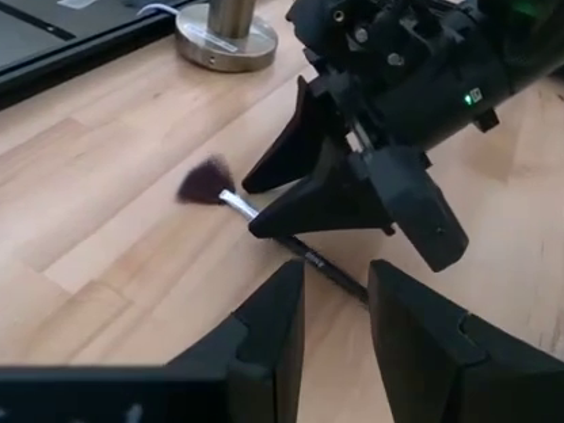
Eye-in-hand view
Operator: What's the depth to pixel [342, 49]?
(A) 497 mm (B) 775 mm (C) 204 mm (D) 319 mm
Robot: C
Operator: Estimate the distance that separates pixel [563, 147] and pixel [342, 343].
(A) 1420 mm (B) 146 mm (C) 666 mm (D) 312 mm
Robot: D
Operator: ok so pixel [342, 343] and pixel [285, 88], which one is further away from the camera in this shot
(A) pixel [342, 343] (B) pixel [285, 88]
Robot: B
Operator: How much further from the camera does pixel [563, 147] appear to be than pixel [414, 224]?
(A) 84 mm (B) 326 mm (C) 132 mm (D) 207 mm
Robot: D
Operator: Distance of pixel [537, 136] from the lens?
(A) 652 mm (B) 400 mm (C) 1731 mm (D) 1063 mm
Robot: B
Operator: Using depth, how far is pixel [537, 136] from pixel [342, 49]?
(A) 424 mm (B) 623 mm (C) 288 mm (D) 196 mm
Robot: C
